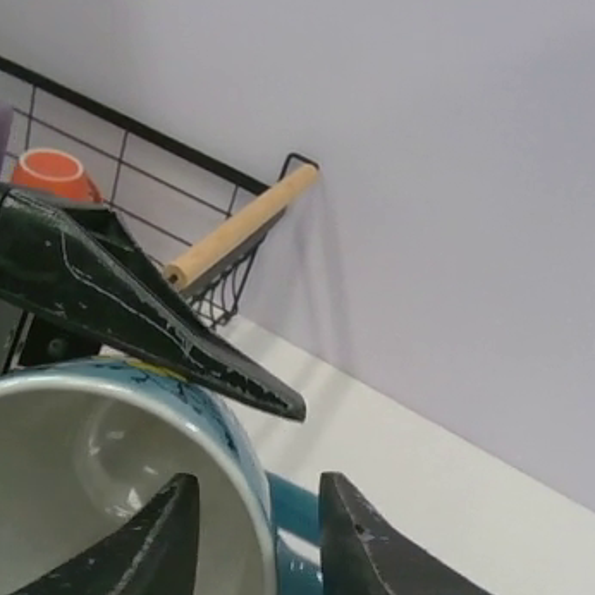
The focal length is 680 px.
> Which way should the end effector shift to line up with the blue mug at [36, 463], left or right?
left
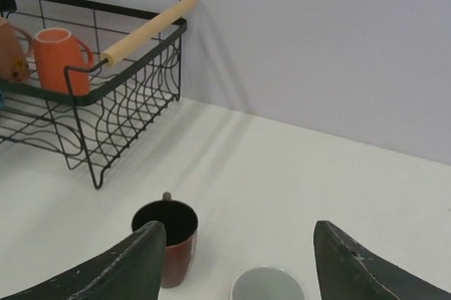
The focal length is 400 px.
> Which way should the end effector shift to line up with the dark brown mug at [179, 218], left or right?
left
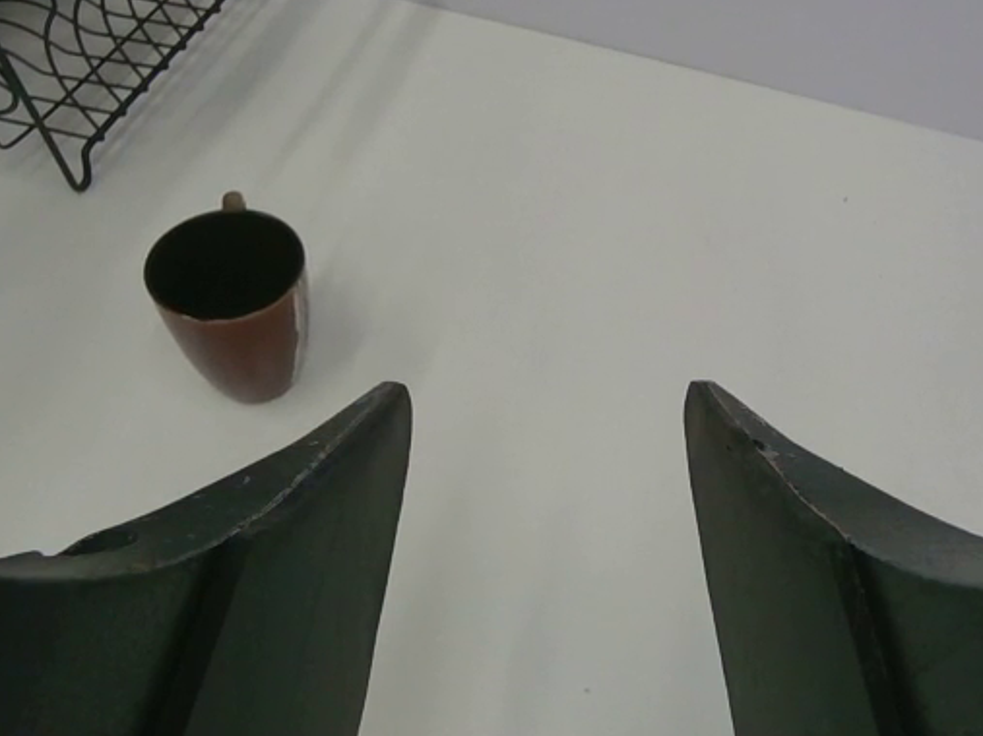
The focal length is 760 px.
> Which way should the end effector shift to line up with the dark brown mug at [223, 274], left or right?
left
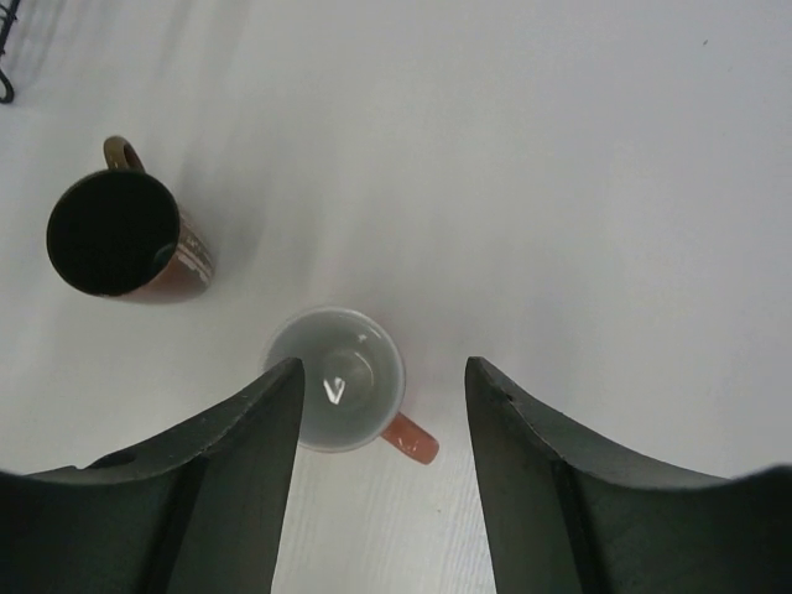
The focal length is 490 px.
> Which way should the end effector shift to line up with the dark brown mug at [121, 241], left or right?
left
